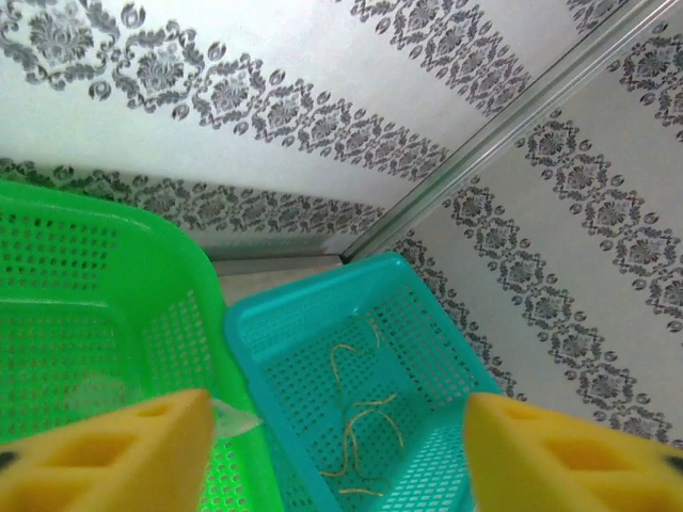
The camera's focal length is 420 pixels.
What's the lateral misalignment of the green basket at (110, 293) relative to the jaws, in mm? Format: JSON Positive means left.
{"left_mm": 195}
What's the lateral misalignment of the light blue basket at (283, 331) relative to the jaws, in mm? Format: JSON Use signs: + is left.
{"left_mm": 57}
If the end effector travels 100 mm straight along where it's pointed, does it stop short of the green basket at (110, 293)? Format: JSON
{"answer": true}
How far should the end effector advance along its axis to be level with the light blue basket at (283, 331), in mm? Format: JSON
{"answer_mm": 297}
